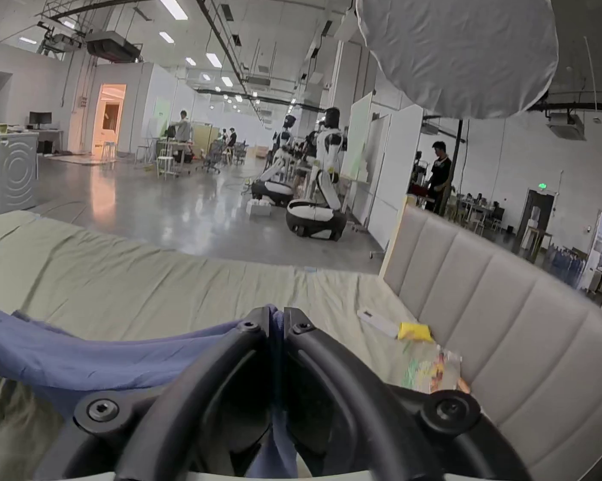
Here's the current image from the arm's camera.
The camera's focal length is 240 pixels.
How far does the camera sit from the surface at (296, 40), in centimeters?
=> 544.3
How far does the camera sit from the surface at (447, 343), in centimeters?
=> 60.9
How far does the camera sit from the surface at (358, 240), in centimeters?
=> 315.9
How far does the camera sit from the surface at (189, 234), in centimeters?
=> 227.8
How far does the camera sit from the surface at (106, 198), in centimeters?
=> 260.6
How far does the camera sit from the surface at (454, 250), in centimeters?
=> 66.1
